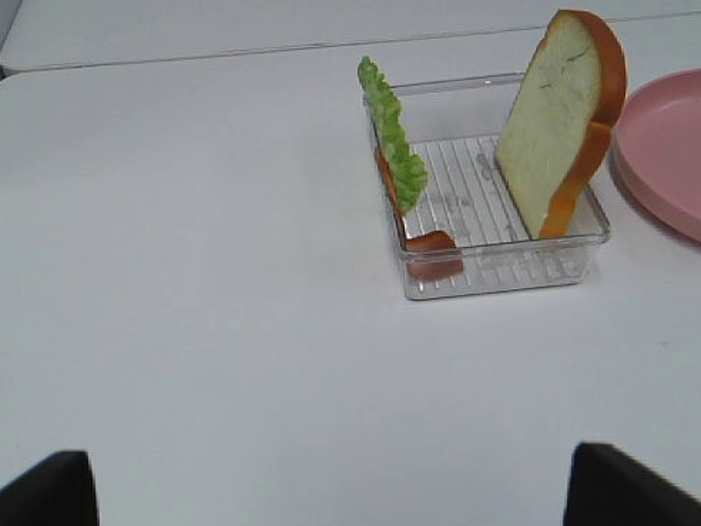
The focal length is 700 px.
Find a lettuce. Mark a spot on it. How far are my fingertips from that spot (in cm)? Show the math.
Where the fingertips would meet: at (329, 496), depth ≈ 12.1 cm
Lettuce: at (409, 174), depth ≈ 49.2 cm
Forward = object depth - fingertip depth = 49.2 - 12.1 = 37.1 cm
Right of the fingertips ≈ 5.6 cm
Down from the fingertips ≈ -12.7 cm
Total distance = sqrt(forward^2 + right^2 + down^2) = sqrt(37.1^2 + 5.6^2 + (-12.7)^2) = 39.6 cm
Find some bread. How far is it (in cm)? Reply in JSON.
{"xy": [554, 138], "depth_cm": 46.5}
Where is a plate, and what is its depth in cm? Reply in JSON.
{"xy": [700, 138], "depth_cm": 56.3}
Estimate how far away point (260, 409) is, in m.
0.42
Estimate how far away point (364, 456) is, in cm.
39.7
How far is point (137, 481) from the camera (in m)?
0.39
